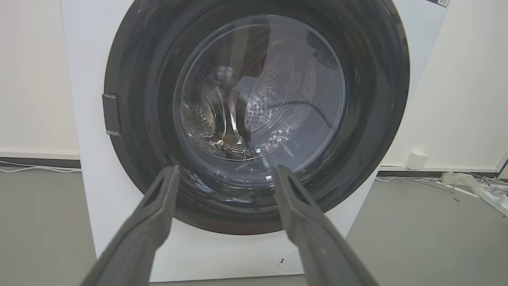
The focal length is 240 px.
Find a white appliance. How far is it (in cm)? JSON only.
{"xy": [255, 78], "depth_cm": 41.3}
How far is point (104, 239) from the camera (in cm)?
46.2
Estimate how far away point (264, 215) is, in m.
0.45
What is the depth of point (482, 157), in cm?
108.4
